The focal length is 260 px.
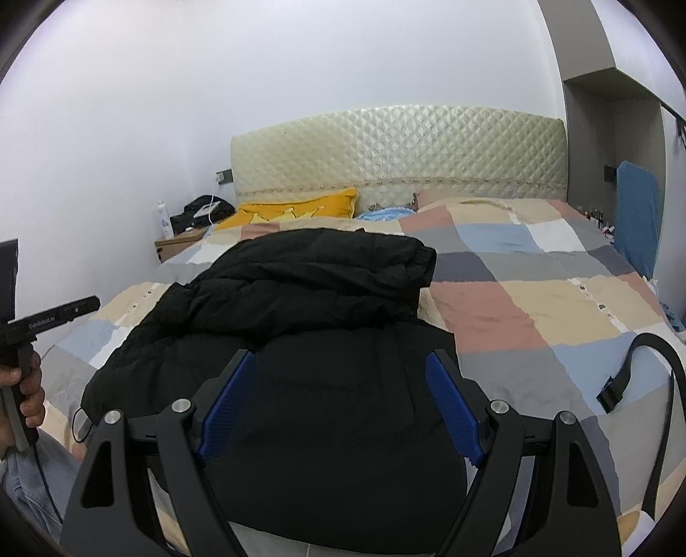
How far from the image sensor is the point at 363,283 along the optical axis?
0.370 metres

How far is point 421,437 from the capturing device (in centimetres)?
19.9

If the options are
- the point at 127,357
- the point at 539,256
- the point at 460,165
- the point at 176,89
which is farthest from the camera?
the point at 176,89

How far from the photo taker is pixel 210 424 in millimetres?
64

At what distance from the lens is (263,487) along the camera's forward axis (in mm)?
171

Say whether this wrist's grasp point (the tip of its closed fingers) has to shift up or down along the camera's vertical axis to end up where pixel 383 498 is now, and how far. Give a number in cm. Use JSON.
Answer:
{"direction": "down", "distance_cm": 13.3}

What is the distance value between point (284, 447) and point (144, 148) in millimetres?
1718

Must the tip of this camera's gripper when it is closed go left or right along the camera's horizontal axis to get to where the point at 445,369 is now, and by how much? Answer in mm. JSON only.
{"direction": "right", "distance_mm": 38}

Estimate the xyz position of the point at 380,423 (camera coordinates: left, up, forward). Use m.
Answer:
(-0.037, -0.131, 0.221)

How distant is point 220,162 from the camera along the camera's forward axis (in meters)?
1.402

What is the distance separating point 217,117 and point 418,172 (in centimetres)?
123.3

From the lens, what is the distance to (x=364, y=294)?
37.4cm

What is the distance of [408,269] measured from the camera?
1.246ft

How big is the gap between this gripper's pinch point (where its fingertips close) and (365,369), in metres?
0.175

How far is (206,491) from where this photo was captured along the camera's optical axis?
0.041 meters

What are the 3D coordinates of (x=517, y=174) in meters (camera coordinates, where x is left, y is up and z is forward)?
(-0.793, 0.488, 0.919)

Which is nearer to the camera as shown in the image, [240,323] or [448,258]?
[240,323]

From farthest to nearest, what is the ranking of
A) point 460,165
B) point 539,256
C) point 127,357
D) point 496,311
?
point 460,165 → point 539,256 → point 496,311 → point 127,357

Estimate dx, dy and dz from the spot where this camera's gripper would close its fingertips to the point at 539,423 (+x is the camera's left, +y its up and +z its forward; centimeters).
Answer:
(-6.4, -0.9, -7.0)

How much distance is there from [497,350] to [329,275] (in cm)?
28.7

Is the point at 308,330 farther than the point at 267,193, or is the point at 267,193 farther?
the point at 267,193

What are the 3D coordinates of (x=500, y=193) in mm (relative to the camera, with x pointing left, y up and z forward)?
(-720, 404, 982)

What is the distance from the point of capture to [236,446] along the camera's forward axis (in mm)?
211

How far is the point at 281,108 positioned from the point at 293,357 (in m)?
1.342

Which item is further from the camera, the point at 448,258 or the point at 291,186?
the point at 291,186

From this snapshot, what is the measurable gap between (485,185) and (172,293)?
47.40 inches

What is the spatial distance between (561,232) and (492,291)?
0.478 m
